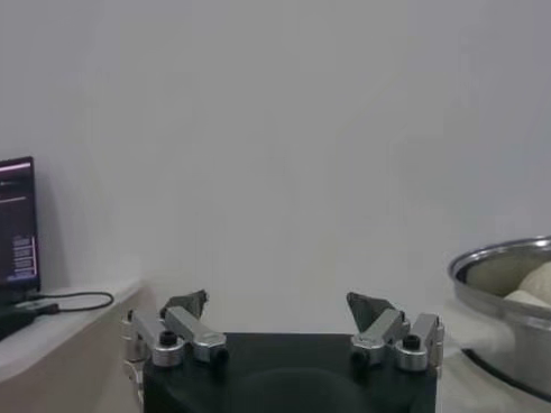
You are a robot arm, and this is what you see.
**Question:** Can you tell how far the surface at (324, 149) is from the camera, in inches?
**Answer:** 26.7

**Question:** How far is it from the surface at (74, 356) over to the surface at (529, 161), in inches?
**Answer:** 37.0

**Question:** Find the distance between the surface at (352, 83) and the surface at (523, 82). In inches, please.
**Answer:** 11.5

